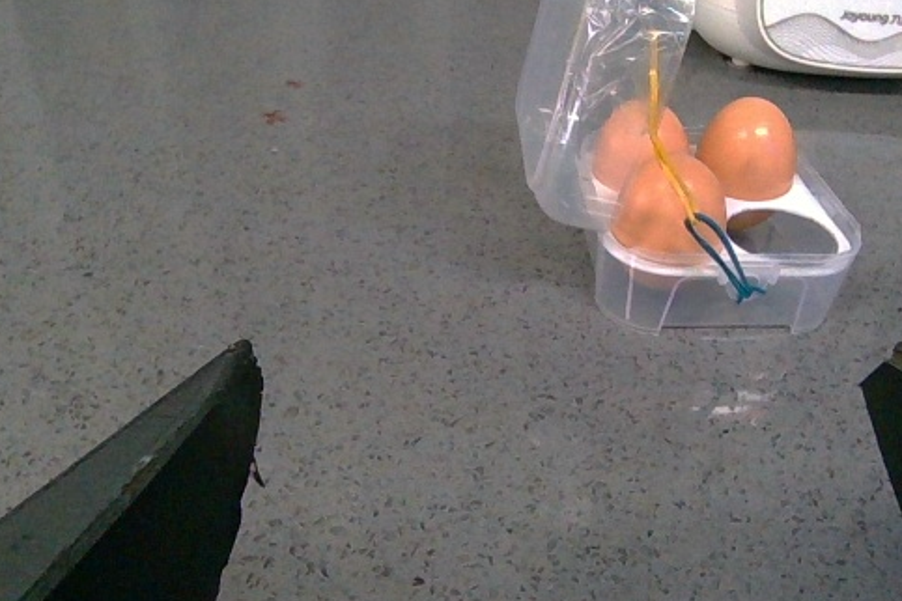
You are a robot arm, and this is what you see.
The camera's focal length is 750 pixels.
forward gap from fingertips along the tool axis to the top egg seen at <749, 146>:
19.2 cm
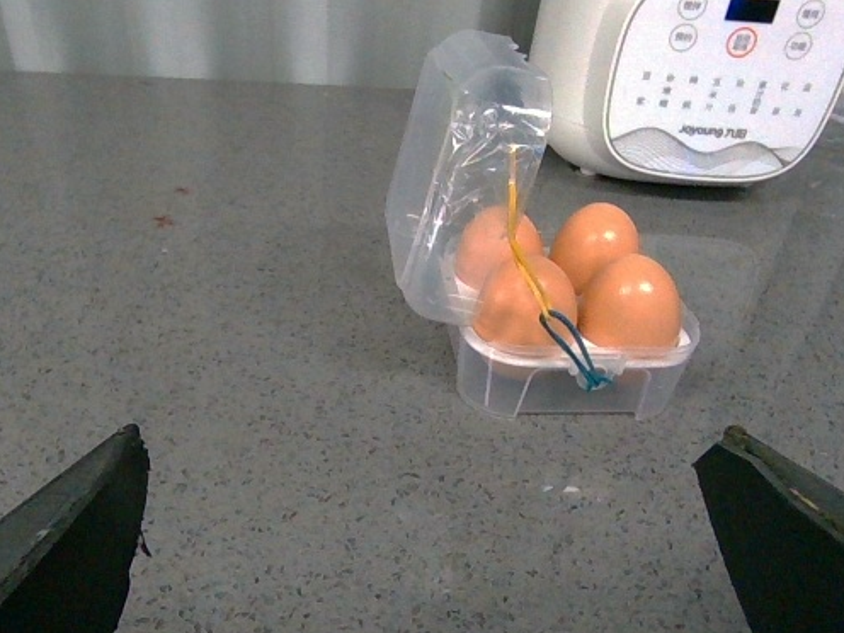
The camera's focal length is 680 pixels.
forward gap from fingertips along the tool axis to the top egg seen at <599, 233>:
19.8 cm
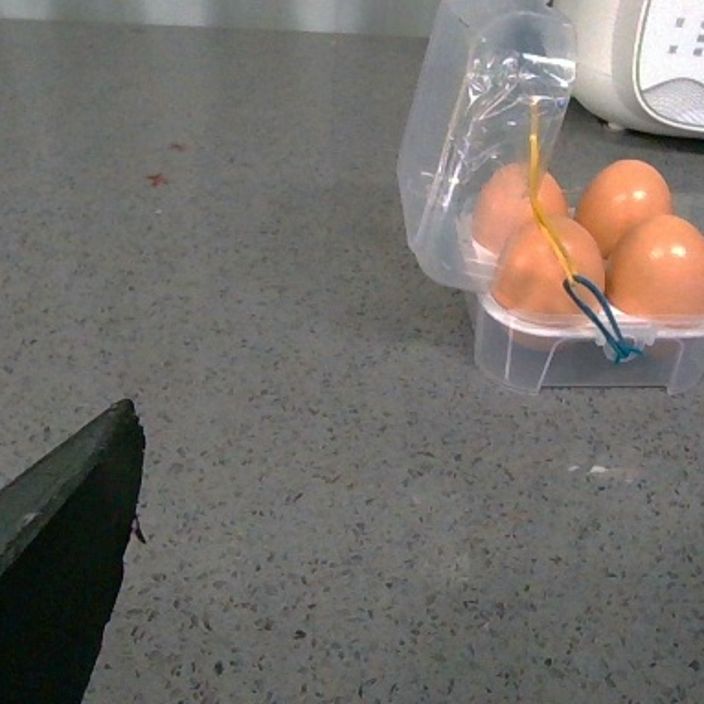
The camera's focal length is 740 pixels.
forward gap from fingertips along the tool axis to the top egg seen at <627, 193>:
19.9 cm
